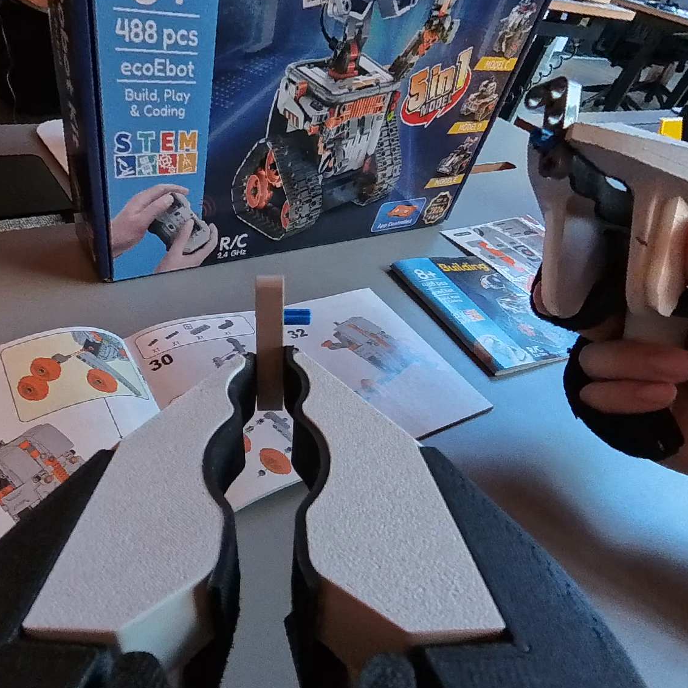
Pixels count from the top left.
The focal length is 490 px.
more distant: the surface at (508,265) or the surface at (21,544): the surface at (508,265)
depth to the surface at (445,71): 14.4 in
the surface at (21,544) / the surface at (445,71) distance: 15.1 in
depth of the surface at (564,27): 107.0 in
farther from camera (the surface at (566,562) vs the surface at (386,73)): the surface at (386,73)
the surface at (212,93) camera range: 10.6 in
